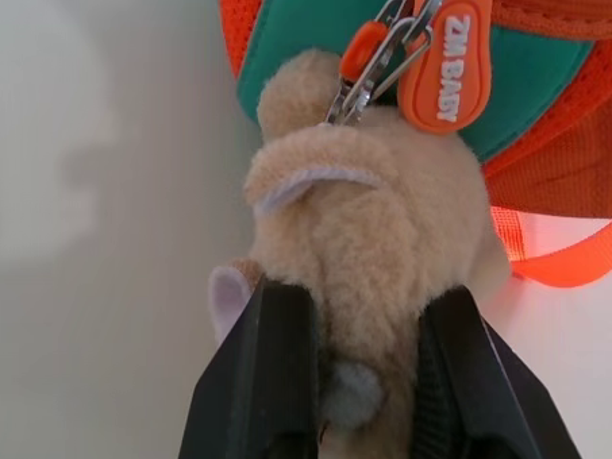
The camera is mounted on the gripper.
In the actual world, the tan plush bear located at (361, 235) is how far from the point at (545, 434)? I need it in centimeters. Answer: approximately 3.3 centimeters
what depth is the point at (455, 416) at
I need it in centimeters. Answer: approximately 6.1 centimeters
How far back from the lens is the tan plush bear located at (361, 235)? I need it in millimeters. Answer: approximately 75 millimeters
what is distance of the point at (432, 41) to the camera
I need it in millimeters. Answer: approximately 72 millimeters
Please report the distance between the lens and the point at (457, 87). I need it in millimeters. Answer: approximately 77 millimeters
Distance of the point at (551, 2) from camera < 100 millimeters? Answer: yes
